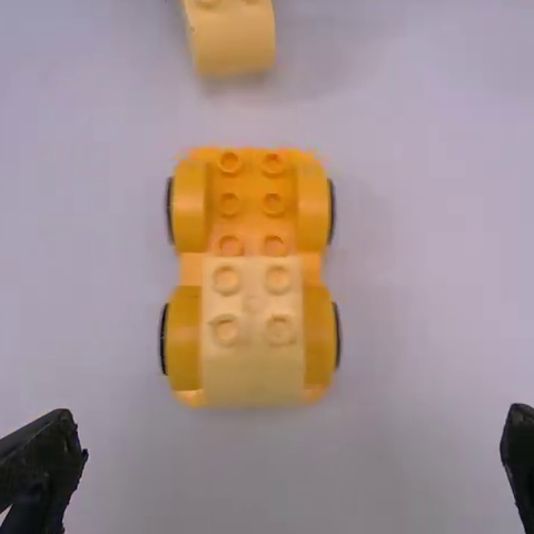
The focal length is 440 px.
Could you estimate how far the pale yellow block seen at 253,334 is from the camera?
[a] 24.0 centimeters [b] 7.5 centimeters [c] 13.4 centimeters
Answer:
[c] 13.4 centimeters
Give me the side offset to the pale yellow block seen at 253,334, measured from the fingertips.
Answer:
1.2 centimeters left
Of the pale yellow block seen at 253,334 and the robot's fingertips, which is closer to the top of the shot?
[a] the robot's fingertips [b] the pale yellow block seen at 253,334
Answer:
[b] the pale yellow block seen at 253,334
